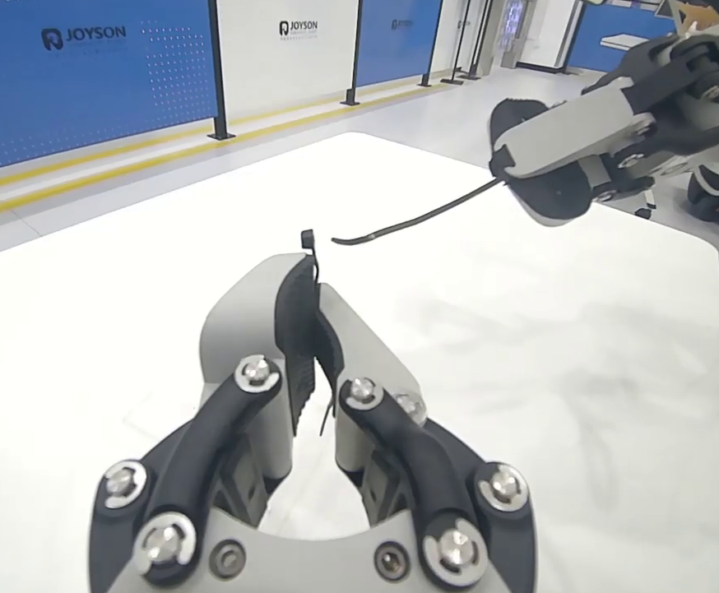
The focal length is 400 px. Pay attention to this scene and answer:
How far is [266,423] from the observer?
0.280 ft

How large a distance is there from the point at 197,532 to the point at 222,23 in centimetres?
270.2

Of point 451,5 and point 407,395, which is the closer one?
point 407,395

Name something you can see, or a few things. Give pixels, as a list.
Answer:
- strap (453, 204)

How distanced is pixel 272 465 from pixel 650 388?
325 mm

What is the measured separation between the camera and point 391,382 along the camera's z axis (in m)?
0.096

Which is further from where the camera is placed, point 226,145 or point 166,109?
point 226,145

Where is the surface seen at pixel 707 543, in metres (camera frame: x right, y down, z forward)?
(0.194, 0.138, 0.227)

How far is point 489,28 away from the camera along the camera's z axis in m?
4.147

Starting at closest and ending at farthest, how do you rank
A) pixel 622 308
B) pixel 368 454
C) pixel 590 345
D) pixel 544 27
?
pixel 368 454
pixel 590 345
pixel 622 308
pixel 544 27

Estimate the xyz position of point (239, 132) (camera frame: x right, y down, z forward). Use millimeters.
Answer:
(-798, -1108, 2533)

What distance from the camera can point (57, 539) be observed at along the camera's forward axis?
0.176 metres

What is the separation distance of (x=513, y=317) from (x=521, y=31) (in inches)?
194.24

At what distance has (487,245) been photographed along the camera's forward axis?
45.9 centimetres

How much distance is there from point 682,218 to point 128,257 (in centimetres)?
233.2

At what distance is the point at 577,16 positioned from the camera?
12.050ft

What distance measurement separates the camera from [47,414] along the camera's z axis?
0.226 m

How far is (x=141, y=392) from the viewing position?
0.822 ft
